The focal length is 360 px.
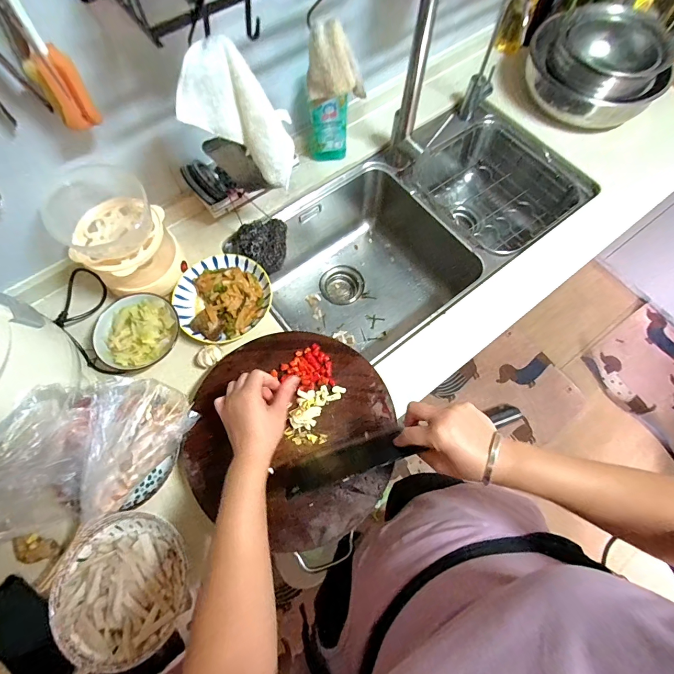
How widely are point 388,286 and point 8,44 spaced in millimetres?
758

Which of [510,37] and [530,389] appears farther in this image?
[530,389]

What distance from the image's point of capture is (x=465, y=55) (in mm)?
894

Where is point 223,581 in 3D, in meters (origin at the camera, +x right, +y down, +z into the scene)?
(-0.111, 0.239, 0.355)

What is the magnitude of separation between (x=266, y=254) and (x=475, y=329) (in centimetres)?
42.4

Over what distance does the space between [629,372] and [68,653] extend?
69.42 inches

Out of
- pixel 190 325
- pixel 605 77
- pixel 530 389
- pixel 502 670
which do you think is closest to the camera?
pixel 502 670

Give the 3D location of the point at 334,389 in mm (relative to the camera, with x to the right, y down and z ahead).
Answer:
(-5, 83, 573)

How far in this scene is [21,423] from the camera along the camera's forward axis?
0.458 m

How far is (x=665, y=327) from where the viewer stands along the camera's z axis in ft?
4.601

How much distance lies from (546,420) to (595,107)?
3.309 feet

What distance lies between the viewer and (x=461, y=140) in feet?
2.907

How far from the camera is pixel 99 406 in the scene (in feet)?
1.744

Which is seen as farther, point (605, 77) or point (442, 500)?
point (605, 77)

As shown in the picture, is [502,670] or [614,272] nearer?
[502,670]

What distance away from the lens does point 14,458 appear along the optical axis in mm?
458

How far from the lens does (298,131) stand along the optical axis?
2.515 ft

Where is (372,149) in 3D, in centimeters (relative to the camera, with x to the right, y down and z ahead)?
(7.9, -41.8, 81.3)

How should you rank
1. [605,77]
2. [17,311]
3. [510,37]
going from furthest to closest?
1. [510,37]
2. [605,77]
3. [17,311]

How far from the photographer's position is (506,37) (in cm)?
92.2

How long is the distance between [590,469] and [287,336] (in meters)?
0.439

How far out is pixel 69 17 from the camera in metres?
0.441

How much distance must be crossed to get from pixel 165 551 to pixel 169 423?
0.177 m
